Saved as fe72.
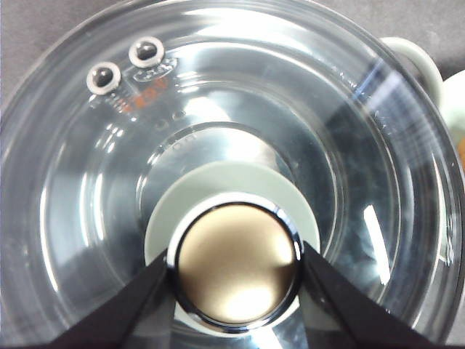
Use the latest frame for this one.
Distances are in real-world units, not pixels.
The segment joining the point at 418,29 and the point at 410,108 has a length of 0.209 meters.
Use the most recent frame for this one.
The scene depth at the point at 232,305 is 0.108 meters.
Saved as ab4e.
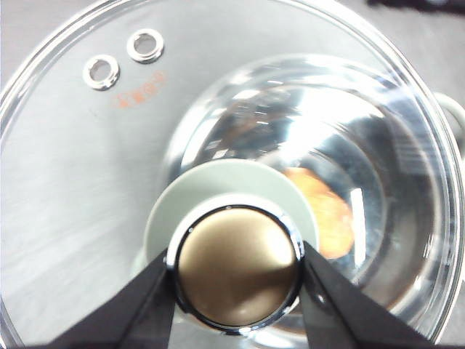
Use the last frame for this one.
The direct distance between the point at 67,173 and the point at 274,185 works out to 0.353 meters.
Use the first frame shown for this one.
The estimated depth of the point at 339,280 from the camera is 0.096 meters.
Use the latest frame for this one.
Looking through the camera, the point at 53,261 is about 0.386 meters away.
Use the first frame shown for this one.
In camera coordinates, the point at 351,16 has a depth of 0.326 meters.
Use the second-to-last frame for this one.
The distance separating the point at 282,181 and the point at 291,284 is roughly 0.046 meters.
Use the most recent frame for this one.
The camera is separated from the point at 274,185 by 0.129 meters.
